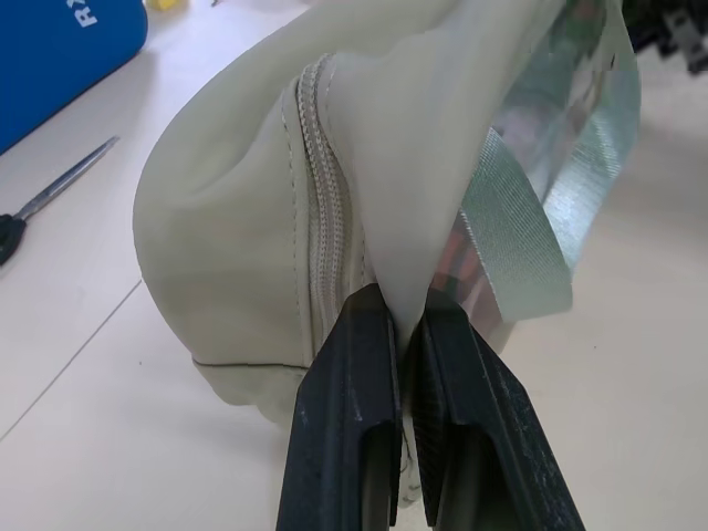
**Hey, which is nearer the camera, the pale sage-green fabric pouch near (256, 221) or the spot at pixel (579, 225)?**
pale sage-green fabric pouch near (256, 221)

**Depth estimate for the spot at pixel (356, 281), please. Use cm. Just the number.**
11.1

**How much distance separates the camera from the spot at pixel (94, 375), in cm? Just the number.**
23.6

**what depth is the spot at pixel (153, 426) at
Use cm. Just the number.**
20.8

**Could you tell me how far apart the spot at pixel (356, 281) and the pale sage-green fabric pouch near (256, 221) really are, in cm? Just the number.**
2.9

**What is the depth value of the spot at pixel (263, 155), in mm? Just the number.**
102

